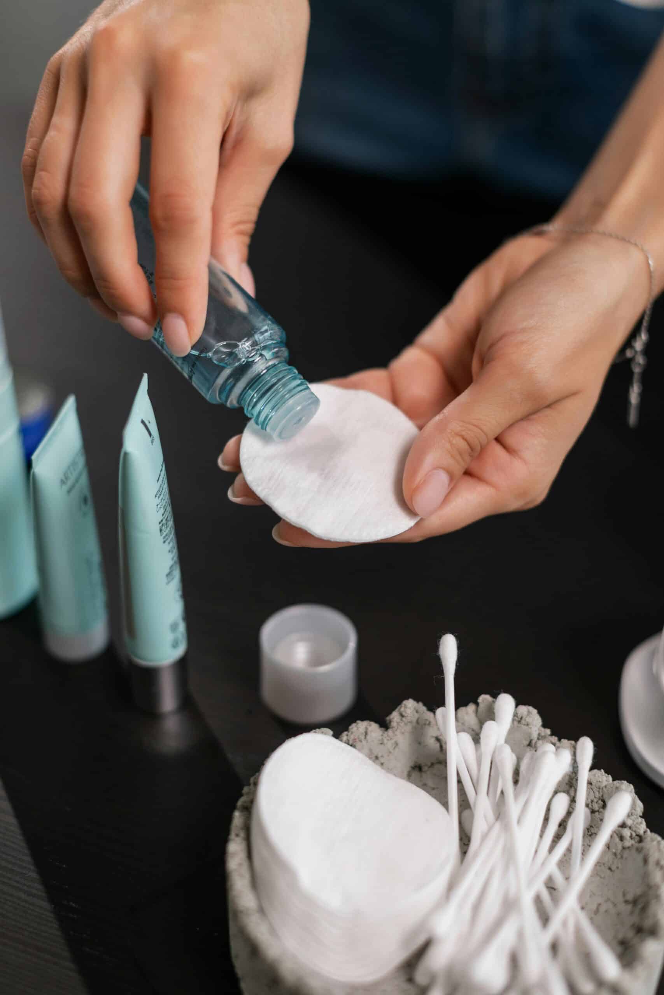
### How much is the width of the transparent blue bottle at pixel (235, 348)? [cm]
3.2

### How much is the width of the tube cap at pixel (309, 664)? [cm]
3.1

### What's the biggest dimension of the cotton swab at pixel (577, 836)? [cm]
6.6

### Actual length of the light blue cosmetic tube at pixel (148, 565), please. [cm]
10.2

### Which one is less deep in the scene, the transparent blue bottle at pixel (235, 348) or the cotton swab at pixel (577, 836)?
cotton swab

